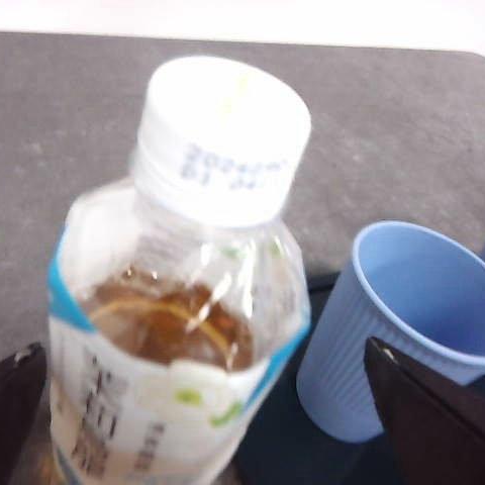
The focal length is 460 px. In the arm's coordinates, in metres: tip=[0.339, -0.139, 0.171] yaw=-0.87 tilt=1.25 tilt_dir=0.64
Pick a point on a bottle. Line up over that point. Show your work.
Bottle: at (180, 333)
Going straight down, the gripper lands at: (210, 353)
Offset right in the picture ~ -0.011 m
Offset up in the picture ~ -0.017 m, after correcting for the viewing angle (in raw pixels, the point is above the landing spot)
Picture right, in the arm's axes = (cos(yaw), sin(yaw)) = (cos(-0.87), sin(-0.87)) = (0.645, -0.764)
Picture up, in the arm's axes = (-sin(yaw), cos(yaw)) = (0.764, 0.645)
Move = offset right * picture right + offset up * picture up = -0.011 * (0.645, -0.764) + (-0.017) * (0.764, 0.645) = (-0.020, -0.003) m
New position = tip + move = (0.339, -0.139) + (-0.020, -0.003) = (0.319, -0.142) m
Distance to move = sqrt((-0.020)**2 + (-0.003)**2) = 0.02022 m
Already lined up (within 0.02 m)? 0.02022 >= 0.02, so no
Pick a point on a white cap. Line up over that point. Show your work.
White cap: at (224, 136)
Going straight down, the gripper lands at: (210, 353)
Offset right in the picture ~ -0.010 m, after correcting for the viewing angle (in raw pixels, the point is right of the landing spot)
Offset up in the picture ~ -0.009 m, after correcting for the viewing angle (in raw pixels, the point is above the landing spot)
Picture right, in the arm's axes = (cos(yaw), sin(yaw)) = (cos(-0.87), sin(-0.87)) = (0.645, -0.764)
Picture up, in the arm's axes = (-sin(yaw), cos(yaw)) = (0.764, 0.645)
Move = offset right * picture right + offset up * picture up = -0.010 * (0.645, -0.764) + (-0.009) * (0.764, 0.645) = (-0.013, 0.002) m
New position = tip + move = (0.339, -0.139) + (-0.013, 0.002) = (0.326, -0.137) m
Distance to move = sqrt((-0.013)**2 + 0.002**2) = 0.013 m
Already lined up (within 0.02 m)? 0.013 < 0.02, so yes
